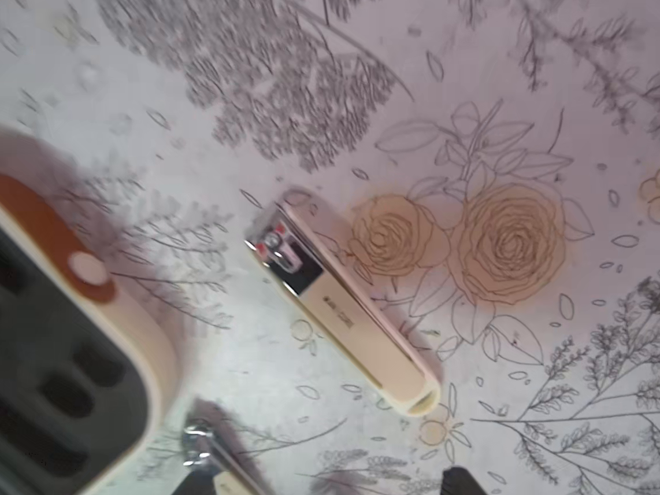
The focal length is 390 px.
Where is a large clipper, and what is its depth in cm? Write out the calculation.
Pixel: (347, 308)
Opposite edges: (323, 331), (367, 293)
Apparent span = sqrt((367 - 323)^2 + (331 - 293)^2) = 58 px
Physical span ≈ 1.9 cm
Depth = focal length * physical span / apparent span = 390 * 1.9 / 58 = 12.8 cm
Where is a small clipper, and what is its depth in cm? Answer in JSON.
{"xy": [238, 476], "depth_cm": 15.0}
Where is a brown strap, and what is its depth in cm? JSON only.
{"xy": [65, 234], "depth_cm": 12.8}
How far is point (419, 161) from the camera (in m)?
0.13
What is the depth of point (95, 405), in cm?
13.8
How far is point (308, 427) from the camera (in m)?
0.15
